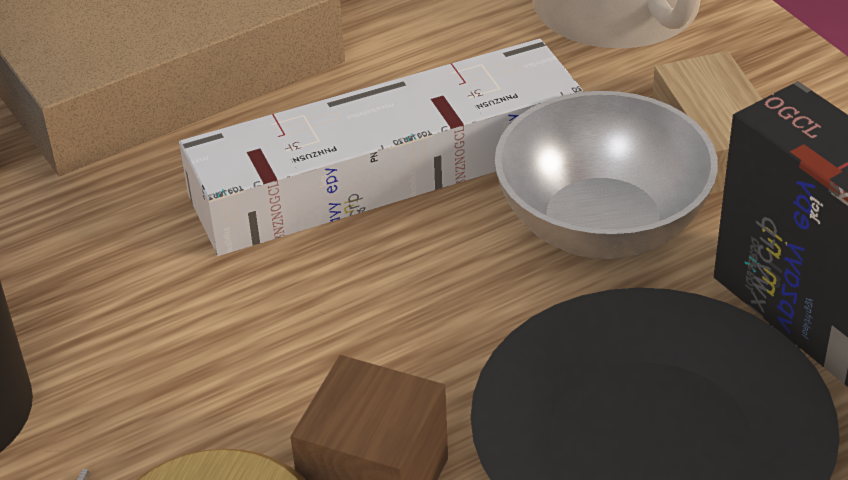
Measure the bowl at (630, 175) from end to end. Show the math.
True size ~ 9.8 cm
Edges: (497, 175), (716, 175)
Size in pixels = 716 - 497 = 219 px
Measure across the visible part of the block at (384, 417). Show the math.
True size ~ 5.8 cm
Edges: (302, 417), (446, 417)
Size in pixels = 446 - 302 = 144 px
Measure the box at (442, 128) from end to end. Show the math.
True size ~ 19.3 cm
Edges: (191, 200), (581, 89)
Size in pixels = sqrt((581 - 191)**2 + (200 - 89)**2) = 405 px
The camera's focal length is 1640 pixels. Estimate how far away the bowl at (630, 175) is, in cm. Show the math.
Depth = focal length * true size / size in pixels = 1640 * 9.8 / 219 = 73.4 cm
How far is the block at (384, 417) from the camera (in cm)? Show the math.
Depth = focal length * true size / size in pixels = 1640 * 5.8 / 144 = 66.1 cm
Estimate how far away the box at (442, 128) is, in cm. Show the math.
Depth = focal length * true size / size in pixels = 1640 * 19.3 / 405 = 78.2 cm
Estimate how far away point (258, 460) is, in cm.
62.3
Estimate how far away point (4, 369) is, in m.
0.660
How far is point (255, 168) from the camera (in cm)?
74.8
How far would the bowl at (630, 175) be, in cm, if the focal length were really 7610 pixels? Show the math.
Depth = focal length * true size / size in pixels = 7610 * 9.8 / 219 = 340.5 cm
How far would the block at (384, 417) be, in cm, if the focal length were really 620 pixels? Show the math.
Depth = focal length * true size / size in pixels = 620 * 5.8 / 144 = 25.0 cm
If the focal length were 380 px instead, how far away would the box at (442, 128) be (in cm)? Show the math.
Depth = focal length * true size / size in pixels = 380 * 19.3 / 405 = 18.1 cm
